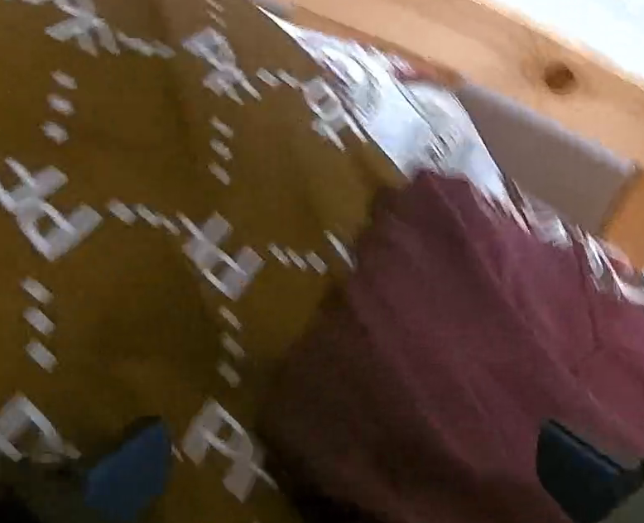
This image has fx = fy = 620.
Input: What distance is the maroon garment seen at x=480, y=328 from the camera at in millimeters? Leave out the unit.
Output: 230
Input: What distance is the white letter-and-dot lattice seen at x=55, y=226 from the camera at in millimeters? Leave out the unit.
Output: 161
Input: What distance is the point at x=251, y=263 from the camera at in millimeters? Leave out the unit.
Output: 214
